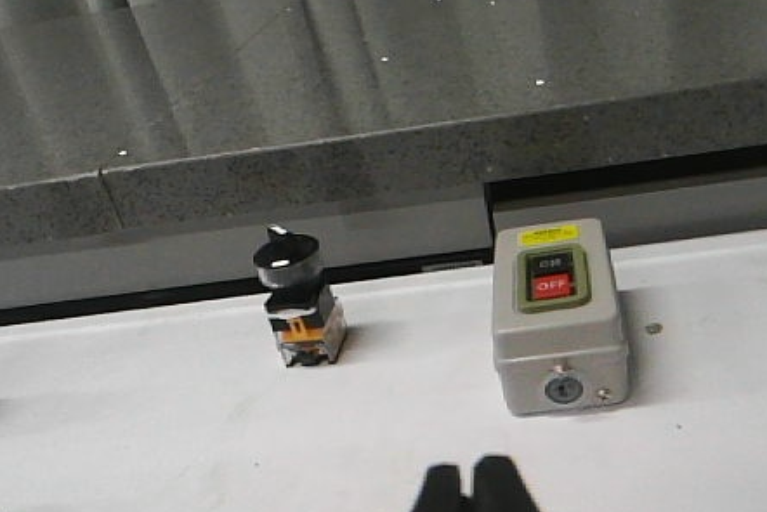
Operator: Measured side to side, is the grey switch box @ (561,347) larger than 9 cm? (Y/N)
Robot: N
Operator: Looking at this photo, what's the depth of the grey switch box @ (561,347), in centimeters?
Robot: The grey switch box @ (561,347) sits about 37.2 cm away.
